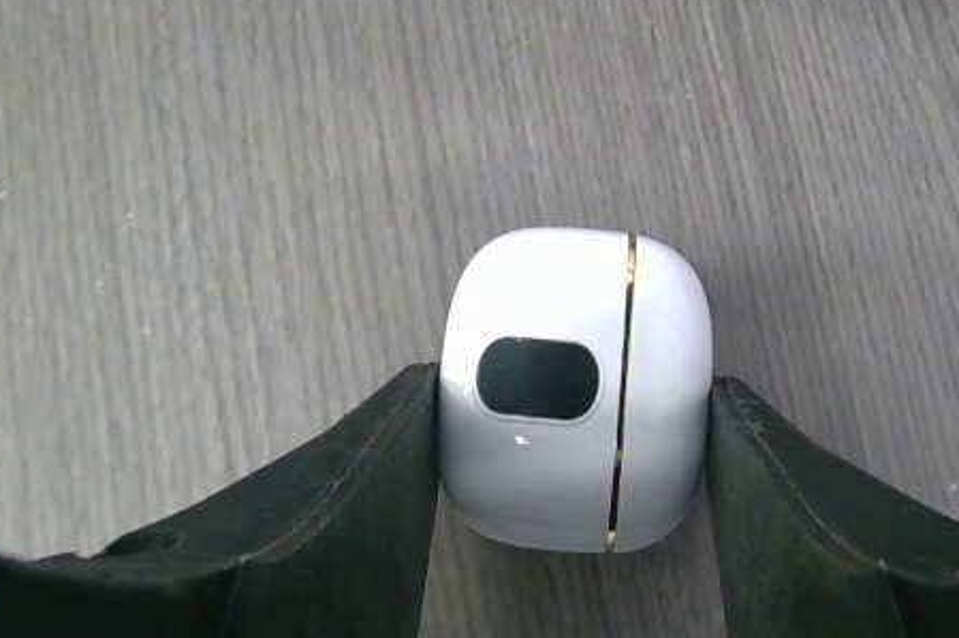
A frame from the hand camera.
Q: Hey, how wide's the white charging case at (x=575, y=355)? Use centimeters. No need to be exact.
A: Around 4 centimeters, I'd say.
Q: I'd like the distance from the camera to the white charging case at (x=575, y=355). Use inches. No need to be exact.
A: 5 inches.
